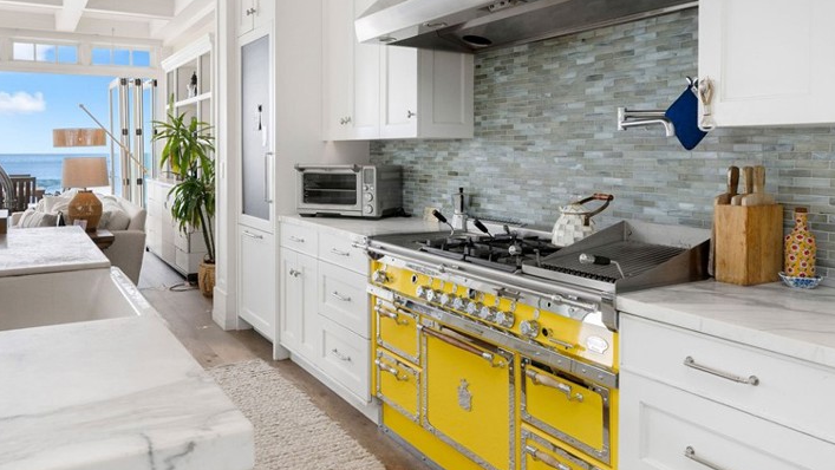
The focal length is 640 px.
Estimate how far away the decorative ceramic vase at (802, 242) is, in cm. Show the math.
Opposite edges: (800, 207), (800, 278)
True size ≈ 21.8 cm
Size in the image = 278 − 207 = 71 px
Distance = focal length × true size / size in the image = 640 × 21.8 / 71 = 196.5 cm
